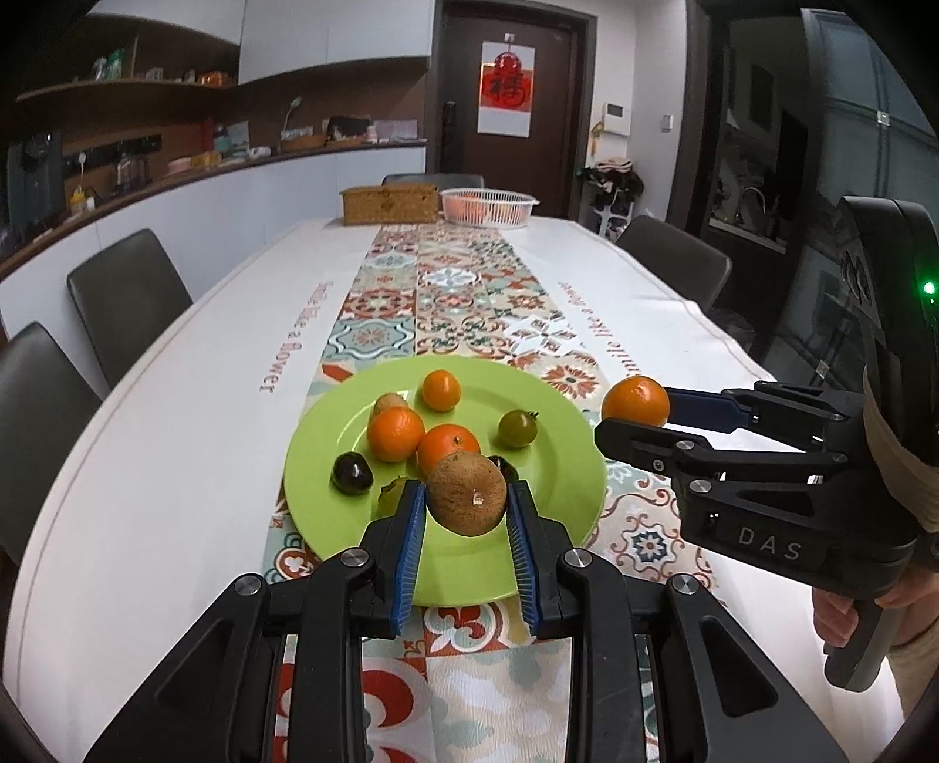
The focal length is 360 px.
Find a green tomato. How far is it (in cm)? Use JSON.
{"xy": [517, 429], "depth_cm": 25.1}
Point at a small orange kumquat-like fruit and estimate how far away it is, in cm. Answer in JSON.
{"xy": [442, 389], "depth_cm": 27.6}
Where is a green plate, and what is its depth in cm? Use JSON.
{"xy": [564, 488], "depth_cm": 22.5}
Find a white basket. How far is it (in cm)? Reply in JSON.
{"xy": [489, 205], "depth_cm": 80.6}
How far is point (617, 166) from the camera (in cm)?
163.3
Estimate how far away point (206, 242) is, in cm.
103.3
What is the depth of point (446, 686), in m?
0.138
